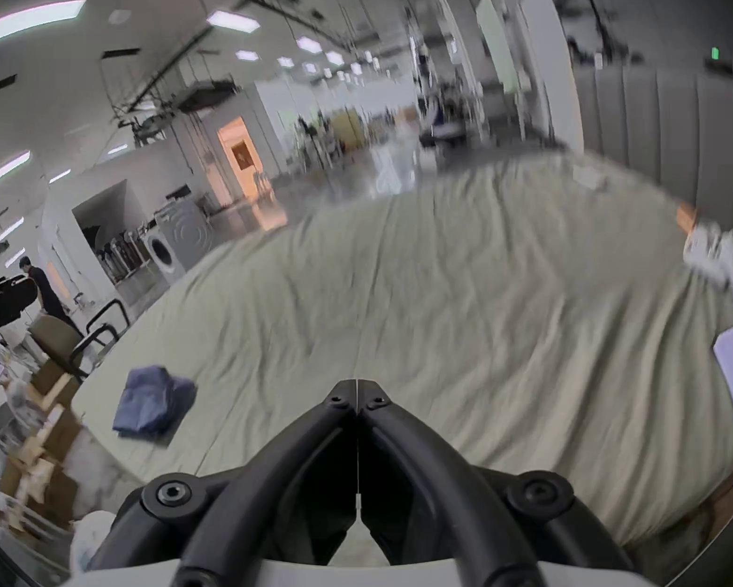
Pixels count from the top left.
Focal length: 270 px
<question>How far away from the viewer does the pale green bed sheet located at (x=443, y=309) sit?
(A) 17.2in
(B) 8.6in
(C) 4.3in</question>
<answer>(A)</answer>
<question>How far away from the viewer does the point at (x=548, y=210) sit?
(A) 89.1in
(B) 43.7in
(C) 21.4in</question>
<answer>(C)</answer>
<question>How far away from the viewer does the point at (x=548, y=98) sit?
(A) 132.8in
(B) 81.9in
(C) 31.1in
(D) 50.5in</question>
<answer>(B)</answer>
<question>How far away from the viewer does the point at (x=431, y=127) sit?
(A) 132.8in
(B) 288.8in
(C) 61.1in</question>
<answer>(A)</answer>
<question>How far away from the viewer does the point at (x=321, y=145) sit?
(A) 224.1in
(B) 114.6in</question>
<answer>(A)</answer>
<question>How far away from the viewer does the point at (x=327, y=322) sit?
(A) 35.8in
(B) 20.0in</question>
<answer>(B)</answer>
